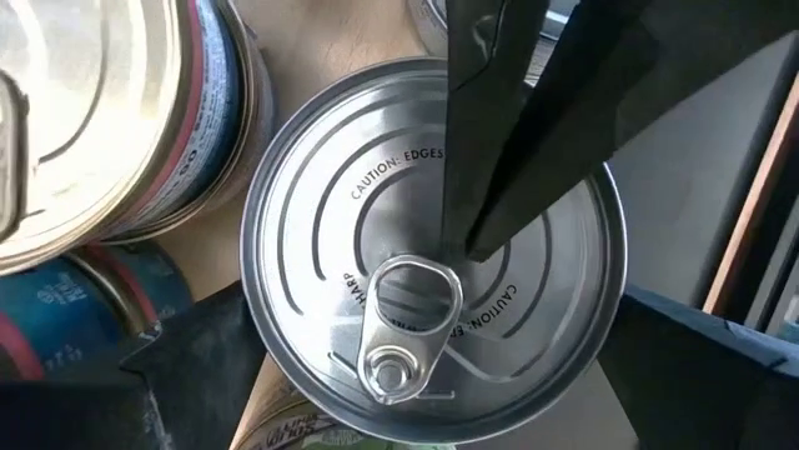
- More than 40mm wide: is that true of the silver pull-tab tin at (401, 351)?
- no
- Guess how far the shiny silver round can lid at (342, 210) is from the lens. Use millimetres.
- 92mm
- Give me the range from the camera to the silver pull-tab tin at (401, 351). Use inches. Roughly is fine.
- 3in
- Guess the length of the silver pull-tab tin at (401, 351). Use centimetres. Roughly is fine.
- 3cm
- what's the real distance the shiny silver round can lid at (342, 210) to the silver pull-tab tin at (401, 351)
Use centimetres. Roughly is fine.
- 3cm
